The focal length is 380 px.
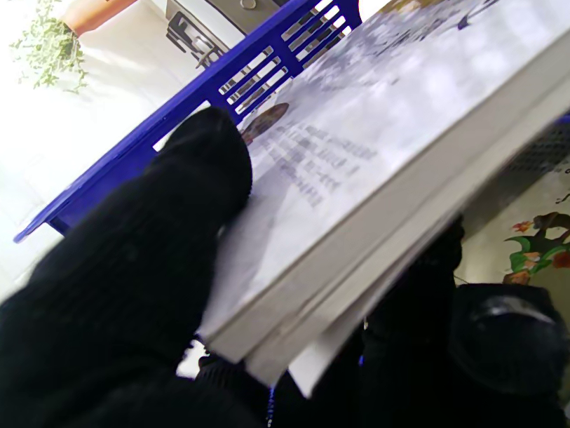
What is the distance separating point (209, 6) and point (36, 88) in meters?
0.304

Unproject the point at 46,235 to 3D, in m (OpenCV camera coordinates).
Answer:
(-0.338, 0.032, 0.585)

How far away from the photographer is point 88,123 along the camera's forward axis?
62.3cm

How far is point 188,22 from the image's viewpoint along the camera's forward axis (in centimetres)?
63.9

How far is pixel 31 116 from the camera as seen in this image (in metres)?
0.644

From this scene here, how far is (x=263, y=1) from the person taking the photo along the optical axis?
2.066 ft

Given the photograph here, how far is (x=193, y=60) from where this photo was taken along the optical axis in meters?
0.627

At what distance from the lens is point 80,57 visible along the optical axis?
0.661 metres

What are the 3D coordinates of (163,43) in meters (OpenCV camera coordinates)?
(-0.190, -0.271, 0.645)

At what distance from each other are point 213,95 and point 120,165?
0.072 meters

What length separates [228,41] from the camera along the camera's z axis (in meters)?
0.618

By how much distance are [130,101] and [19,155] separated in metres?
0.187

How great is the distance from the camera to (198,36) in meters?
0.629

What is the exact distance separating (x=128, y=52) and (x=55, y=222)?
496 mm

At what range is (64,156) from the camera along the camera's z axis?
2.014 feet

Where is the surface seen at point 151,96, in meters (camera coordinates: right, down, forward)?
(-0.201, -0.179, 0.619)
